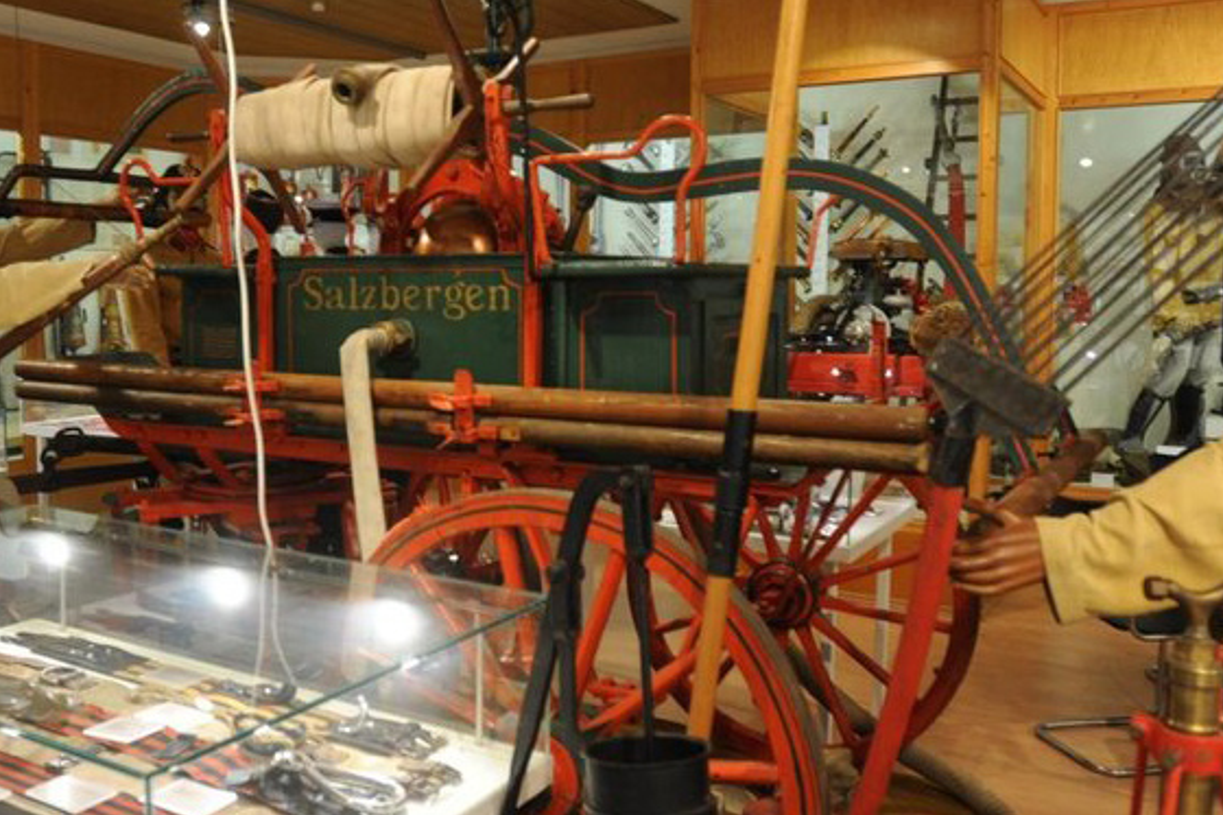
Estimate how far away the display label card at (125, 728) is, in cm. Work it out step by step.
Edge pixels: (85, 734), (166, 722)
Physical span ≈ 10.6 cm
Span in pixels = √((166 − 85)² + (734 − 722)²) = 82 px
Focal length ≈ 1300 px
Depth = focal length × physical span / span in pixels = 1300 × 10.6 / 82 = 168.0 cm
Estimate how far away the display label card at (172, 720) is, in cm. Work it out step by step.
Edge pixels: (144, 708), (214, 724)
Physical span ≈ 9.6 cm
Span in pixels = √((214 − 144)² + (724 − 708)²) = 72 px
Depth = focal length × physical span / span in pixels = 1300 × 9.6 / 72 = 173.3 cm
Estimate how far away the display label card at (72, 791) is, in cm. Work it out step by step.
Edge pixels: (26, 792), (117, 792)
Physical span ≈ 11.8 cm
Span in pixels = 117 − 26 = 91 px
Depth = focal length × physical span / span in pixels = 1300 × 11.8 / 91 = 168.6 cm
